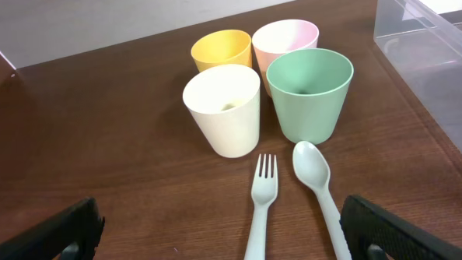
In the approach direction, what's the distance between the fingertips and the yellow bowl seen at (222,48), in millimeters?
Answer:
285mm
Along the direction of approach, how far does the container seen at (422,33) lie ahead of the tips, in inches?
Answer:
7.8in
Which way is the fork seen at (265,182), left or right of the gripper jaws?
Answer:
Right
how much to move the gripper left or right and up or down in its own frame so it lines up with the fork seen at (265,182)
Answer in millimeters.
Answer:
Right 42mm / down 95mm
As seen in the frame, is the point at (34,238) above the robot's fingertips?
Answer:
Nope
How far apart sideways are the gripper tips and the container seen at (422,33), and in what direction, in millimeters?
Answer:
Right 203mm
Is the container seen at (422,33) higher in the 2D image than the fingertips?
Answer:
Yep
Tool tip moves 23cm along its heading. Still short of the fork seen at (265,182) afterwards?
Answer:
Nope
